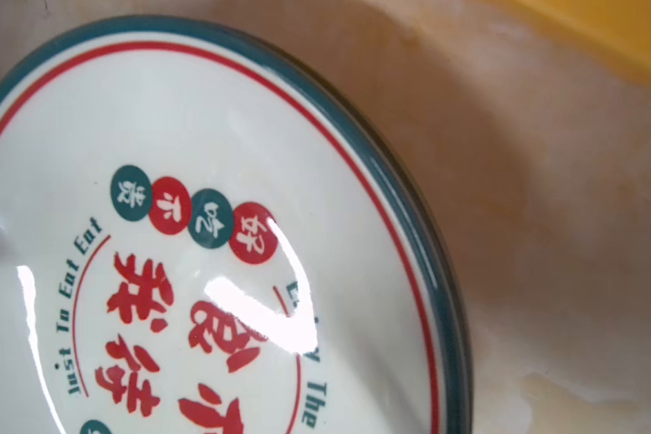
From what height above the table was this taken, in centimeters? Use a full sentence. The lens's height over the table is 14.7 cm.
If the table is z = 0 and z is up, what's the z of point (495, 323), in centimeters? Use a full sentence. Point (495, 323) is 0.0 cm above the table.
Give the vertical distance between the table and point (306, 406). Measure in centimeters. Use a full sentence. Measured up from the table, point (306, 406) is at 2.7 cm.
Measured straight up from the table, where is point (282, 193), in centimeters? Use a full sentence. Measured up from the table, point (282, 193) is at 3.3 cm.
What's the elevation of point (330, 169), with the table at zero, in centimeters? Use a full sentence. Point (330, 169) is 4.0 cm above the table.
